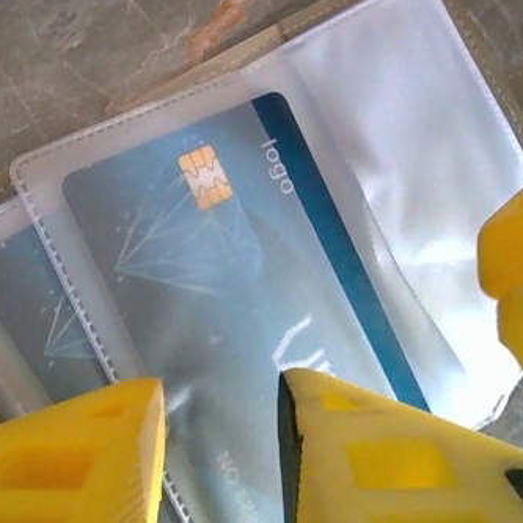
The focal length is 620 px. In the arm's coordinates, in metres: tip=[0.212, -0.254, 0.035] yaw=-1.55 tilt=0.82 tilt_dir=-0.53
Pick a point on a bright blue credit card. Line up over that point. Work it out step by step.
Bright blue credit card: at (220, 253)
Where the gripper would land: (172, 392)
Offset right in the image ≈ 0.008 m
Offset up in the image ≈ 0.025 m
Image right, in the arm's axes = (cos(yaw), sin(yaw)) = (cos(-1.55), sin(-1.55)) = (0.021, -1.000)
Image up, in the arm's axes = (-sin(yaw), cos(yaw)) = (1.000, 0.021)
Move = offset right × image right + offset up × image up = 0.008 × (0.021, -1.000) + 0.025 × (1.000, 0.021) = (0.025, -0.007) m
New position = tip + move = (0.212, -0.254) + (0.025, -0.007) = (0.237, -0.261) m
Length of the move = √(0.025² + (-0.007)²) = 0.026 m
Lined up already (within 0.02 m)? 0.026 ≥ 0.02, so no
